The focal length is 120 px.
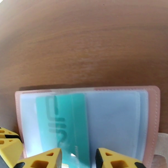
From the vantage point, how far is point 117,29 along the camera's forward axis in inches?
4.05

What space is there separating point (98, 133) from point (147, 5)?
14.9 centimetres

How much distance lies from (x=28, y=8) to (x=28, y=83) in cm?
14.3

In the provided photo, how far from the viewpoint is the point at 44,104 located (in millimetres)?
112

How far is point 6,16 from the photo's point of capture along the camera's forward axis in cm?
18.7

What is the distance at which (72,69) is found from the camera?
114mm

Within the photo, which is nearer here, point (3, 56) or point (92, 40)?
point (92, 40)

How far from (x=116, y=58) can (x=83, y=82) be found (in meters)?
0.037

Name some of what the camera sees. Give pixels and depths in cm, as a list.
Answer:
- teal card (63, 121): 10.3 cm

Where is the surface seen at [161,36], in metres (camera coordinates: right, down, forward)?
(0.076, -0.048, 0.087)

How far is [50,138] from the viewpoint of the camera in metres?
0.107

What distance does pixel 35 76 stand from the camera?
13.0 centimetres

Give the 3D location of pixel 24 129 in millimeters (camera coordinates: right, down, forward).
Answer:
(-78, 59, 128)

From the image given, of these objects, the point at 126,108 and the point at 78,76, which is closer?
the point at 126,108

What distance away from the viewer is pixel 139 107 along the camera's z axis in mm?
89

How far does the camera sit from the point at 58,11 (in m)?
0.130

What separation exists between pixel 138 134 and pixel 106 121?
0.032 metres

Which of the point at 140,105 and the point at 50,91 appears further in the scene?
the point at 50,91
